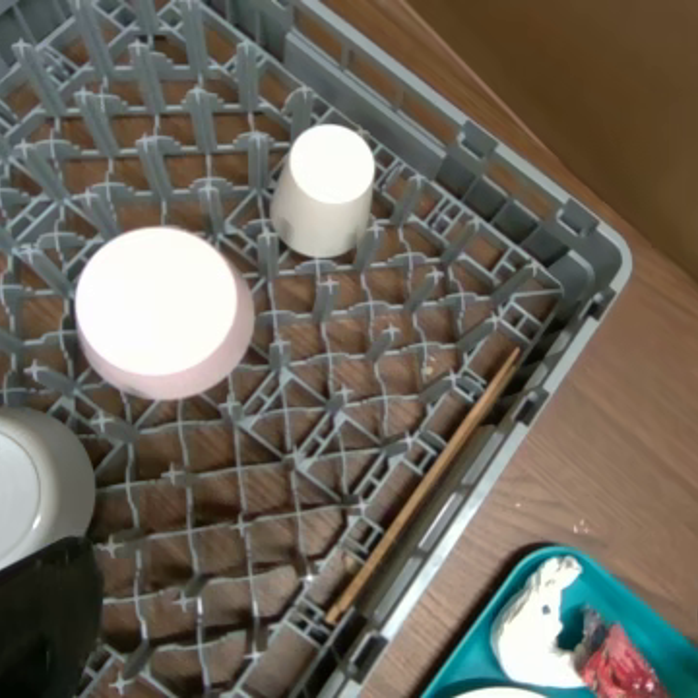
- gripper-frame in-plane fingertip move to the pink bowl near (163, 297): Left by 6.0 inches, down by 2.9 inches
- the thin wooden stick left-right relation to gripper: Right
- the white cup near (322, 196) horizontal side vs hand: Left
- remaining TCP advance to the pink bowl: 11.9 inches
